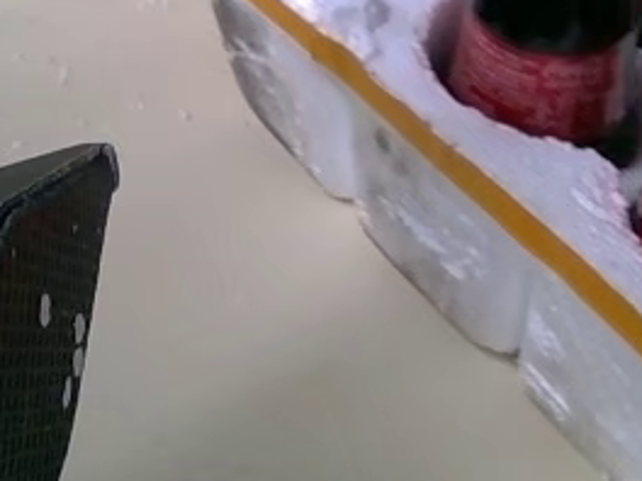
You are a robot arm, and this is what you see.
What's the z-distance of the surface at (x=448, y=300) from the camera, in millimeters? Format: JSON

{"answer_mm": 320}

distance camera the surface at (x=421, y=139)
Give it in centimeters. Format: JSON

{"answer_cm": 26.4}

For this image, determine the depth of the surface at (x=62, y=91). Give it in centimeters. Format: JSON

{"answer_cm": 40.4}

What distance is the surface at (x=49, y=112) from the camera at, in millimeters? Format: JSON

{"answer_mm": 397}

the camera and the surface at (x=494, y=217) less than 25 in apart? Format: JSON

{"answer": true}

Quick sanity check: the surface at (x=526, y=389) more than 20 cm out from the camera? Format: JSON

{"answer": true}

